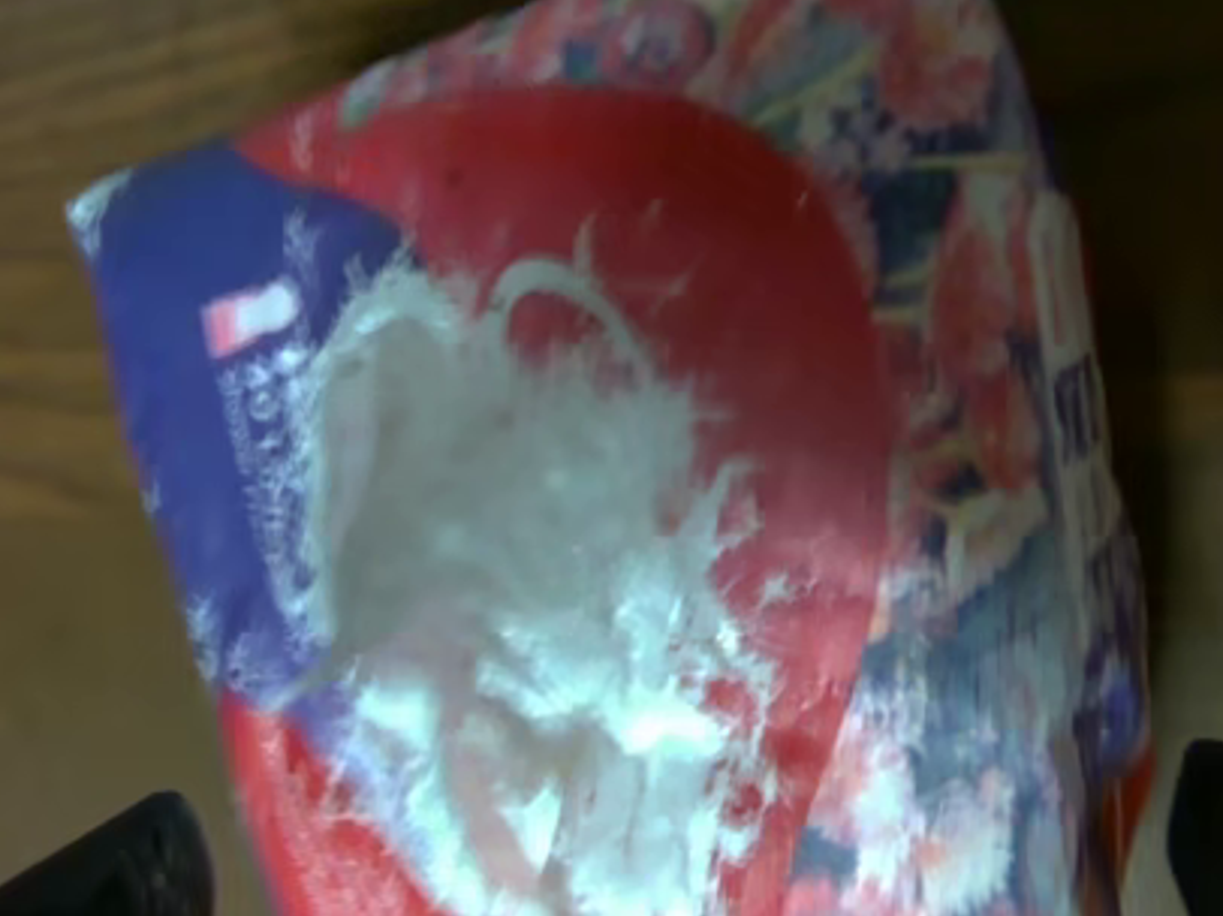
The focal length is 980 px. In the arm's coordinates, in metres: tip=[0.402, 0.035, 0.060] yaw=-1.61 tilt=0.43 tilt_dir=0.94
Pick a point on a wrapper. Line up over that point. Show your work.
Wrapper: at (700, 173)
Going straight down, the gripper lands at: (707, 784)
Gap right in the picture ~ -0.002 m
Gap up in the picture ~ 0.065 m
Picture right, in the arm's axes = (cos(yaw), sin(yaw)) = (cos(-1.61), sin(-1.61)) = (-0.039, -0.999)
Picture up, in the arm's axes = (-sin(yaw), cos(yaw)) = (0.999, -0.039)
Move = gap right * picture right + gap up * picture up = -0.002 * (-0.039, -0.999) + 0.065 * (0.999, -0.039) = (0.065, -0.001) m
Goal = tip + move = (0.402, 0.035) + (0.065, -0.001) = (0.467, 0.034) m
Length of the move = sqrt(0.065**2 + (-0.001)**2) = 0.065 m
Lined up before moving (within 0.02 m)? 0.065 >= 0.02, so no
